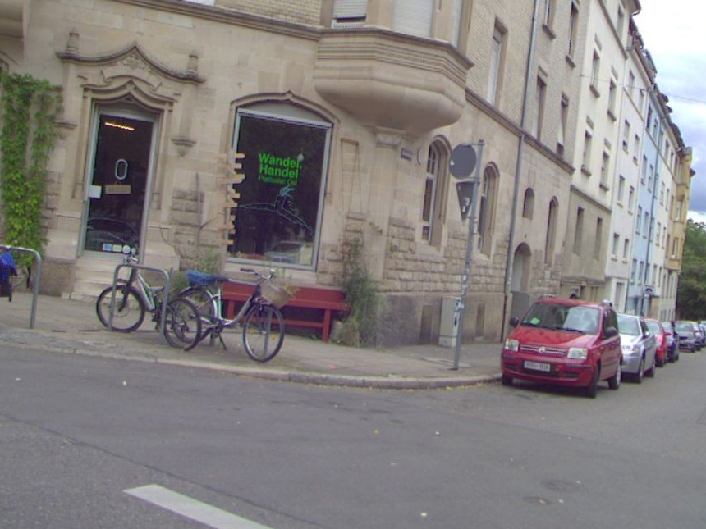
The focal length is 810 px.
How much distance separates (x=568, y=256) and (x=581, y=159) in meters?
3.69

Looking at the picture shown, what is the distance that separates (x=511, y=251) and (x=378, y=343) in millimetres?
8912

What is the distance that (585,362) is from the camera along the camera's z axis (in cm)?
1242

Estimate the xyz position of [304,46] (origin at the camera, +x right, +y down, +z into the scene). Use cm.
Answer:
(-89, -386, 1478)

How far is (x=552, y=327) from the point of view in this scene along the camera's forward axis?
1319 centimetres

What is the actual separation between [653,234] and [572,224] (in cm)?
2931

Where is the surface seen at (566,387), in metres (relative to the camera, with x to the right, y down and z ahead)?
(3.73, 2.06, 14.03)

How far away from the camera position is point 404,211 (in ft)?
51.9

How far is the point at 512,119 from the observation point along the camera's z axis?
2185 centimetres

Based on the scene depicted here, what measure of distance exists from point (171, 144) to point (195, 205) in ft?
3.62

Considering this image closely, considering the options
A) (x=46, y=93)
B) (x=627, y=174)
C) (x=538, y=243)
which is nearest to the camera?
(x=46, y=93)

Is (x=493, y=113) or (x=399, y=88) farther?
(x=493, y=113)

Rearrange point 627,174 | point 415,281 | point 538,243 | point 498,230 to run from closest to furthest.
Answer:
point 415,281 < point 498,230 < point 538,243 < point 627,174

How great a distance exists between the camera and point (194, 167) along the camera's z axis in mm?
14389

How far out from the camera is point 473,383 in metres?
12.6

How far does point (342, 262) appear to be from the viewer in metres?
15.2

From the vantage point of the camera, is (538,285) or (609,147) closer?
(538,285)

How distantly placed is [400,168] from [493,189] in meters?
6.76

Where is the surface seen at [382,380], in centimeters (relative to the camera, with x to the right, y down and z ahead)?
(40, 146, 1069)

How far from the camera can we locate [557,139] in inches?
1061

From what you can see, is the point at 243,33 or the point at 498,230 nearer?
the point at 243,33

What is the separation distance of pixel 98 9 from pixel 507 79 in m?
11.2

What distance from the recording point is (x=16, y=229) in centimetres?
1343
